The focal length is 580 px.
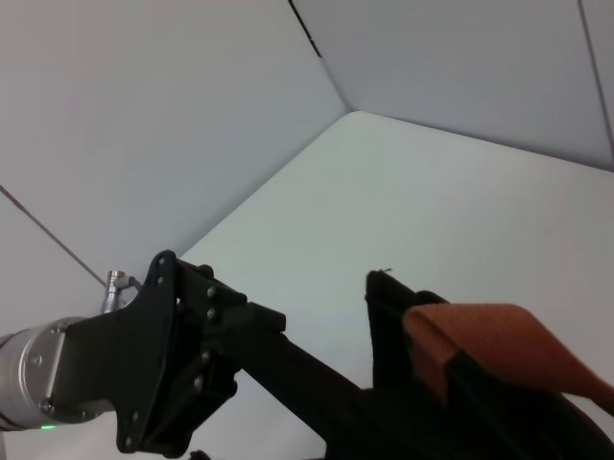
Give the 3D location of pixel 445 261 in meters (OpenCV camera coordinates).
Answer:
(0.120, 0.027, 0.530)

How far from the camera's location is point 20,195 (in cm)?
64.6

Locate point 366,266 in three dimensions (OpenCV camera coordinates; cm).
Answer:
(5.3, 3.5, 57.5)

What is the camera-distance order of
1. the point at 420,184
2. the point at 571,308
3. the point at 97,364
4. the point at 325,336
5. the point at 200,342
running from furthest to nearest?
the point at 420,184 → the point at 325,336 → the point at 571,308 → the point at 97,364 → the point at 200,342

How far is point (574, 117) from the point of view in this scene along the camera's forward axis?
0.498 meters

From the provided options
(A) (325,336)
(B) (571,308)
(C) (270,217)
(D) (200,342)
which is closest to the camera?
(D) (200,342)

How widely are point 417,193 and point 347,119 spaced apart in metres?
0.235

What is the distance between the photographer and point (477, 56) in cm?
53.3

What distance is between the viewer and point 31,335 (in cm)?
28.9

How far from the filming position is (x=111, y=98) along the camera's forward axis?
0.663m

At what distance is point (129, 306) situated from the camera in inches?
9.78

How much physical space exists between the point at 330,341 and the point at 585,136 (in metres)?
0.286

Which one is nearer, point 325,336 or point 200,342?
point 200,342

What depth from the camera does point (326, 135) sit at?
0.809 m

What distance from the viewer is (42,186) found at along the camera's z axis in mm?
655

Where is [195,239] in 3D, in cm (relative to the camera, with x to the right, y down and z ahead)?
(-16.0, 1.1, 78.2)

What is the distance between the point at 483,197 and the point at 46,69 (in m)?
0.469

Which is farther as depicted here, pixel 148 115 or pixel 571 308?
pixel 148 115

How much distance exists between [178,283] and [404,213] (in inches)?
16.00

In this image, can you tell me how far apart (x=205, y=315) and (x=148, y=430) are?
0.047 m

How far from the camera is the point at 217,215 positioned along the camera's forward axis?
789 millimetres

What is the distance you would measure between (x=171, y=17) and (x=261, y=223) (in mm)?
261

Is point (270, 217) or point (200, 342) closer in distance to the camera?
point (200, 342)
